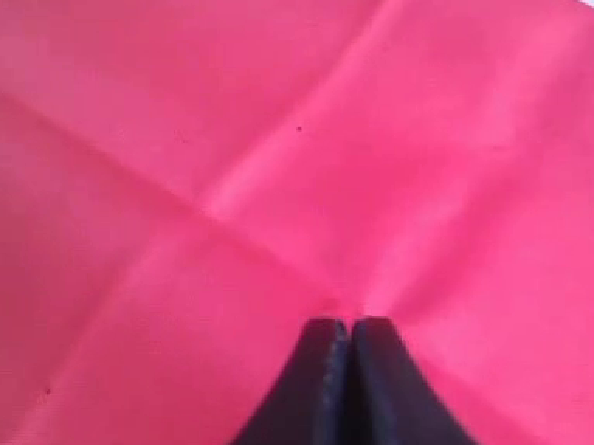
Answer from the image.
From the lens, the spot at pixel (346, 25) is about 0.264 m away.
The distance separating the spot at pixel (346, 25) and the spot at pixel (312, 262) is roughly 0.092 m.
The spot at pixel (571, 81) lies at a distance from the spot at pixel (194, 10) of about 0.133 m.
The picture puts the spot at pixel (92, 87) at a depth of 0.246 m.
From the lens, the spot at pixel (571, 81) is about 0.258 m away.
